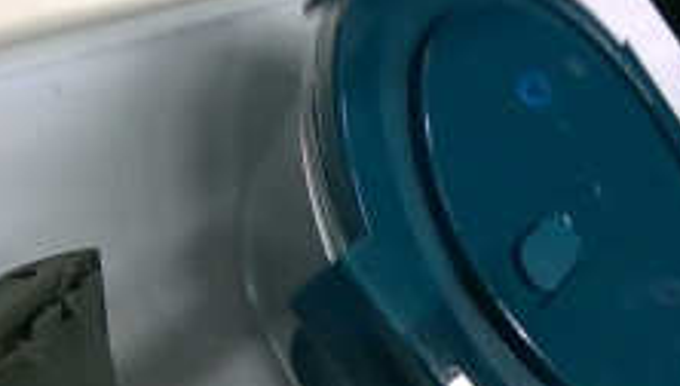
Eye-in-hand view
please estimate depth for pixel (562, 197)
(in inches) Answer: The depth is 5.7 inches.
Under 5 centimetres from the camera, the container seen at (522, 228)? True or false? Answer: False.
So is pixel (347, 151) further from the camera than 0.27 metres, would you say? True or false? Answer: False.
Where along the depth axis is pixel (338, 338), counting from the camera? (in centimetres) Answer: Roughly 10.8 centimetres from the viewpoint.
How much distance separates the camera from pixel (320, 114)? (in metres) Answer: It's about 0.121 metres away.
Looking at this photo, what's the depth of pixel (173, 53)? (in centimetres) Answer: Its depth is about 18.9 centimetres.
